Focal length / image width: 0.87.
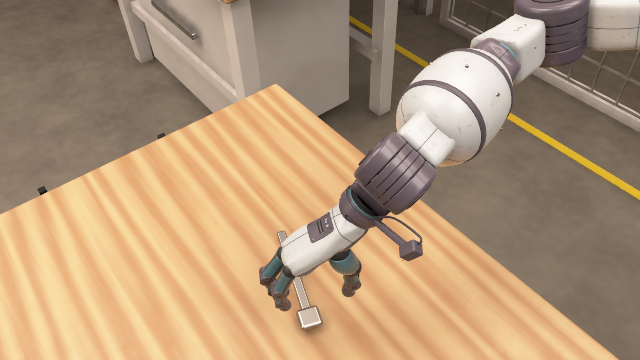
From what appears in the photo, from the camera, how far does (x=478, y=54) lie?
791 mm

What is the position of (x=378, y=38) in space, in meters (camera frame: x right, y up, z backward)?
(0.233, 0.563, -2.218)

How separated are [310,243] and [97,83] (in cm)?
230.3

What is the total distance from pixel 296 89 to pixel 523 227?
3.320ft

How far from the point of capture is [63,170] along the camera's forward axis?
7.578 ft

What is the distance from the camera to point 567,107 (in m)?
2.482

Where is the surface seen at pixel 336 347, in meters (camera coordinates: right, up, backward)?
(0.027, -0.276, -0.917)

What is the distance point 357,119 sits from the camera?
8.114ft

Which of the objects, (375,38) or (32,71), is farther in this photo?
(32,71)

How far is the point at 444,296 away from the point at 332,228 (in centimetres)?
32.9

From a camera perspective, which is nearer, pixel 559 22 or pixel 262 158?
pixel 559 22

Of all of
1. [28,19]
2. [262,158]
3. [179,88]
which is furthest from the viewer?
[28,19]

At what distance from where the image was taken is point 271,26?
6.464 feet

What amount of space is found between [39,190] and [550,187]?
198.1 centimetres

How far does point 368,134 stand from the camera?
7.880 feet

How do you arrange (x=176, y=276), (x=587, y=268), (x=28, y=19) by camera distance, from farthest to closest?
(x=28, y=19) → (x=587, y=268) → (x=176, y=276)

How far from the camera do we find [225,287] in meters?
1.005

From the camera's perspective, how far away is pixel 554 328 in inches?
36.52

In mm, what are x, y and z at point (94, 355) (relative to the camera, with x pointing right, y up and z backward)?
(-373, -290, -921)

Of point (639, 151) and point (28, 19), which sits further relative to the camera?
point (28, 19)

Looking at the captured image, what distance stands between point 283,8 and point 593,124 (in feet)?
4.674

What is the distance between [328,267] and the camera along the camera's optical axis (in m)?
1.027

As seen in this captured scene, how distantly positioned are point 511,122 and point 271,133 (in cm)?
148.3
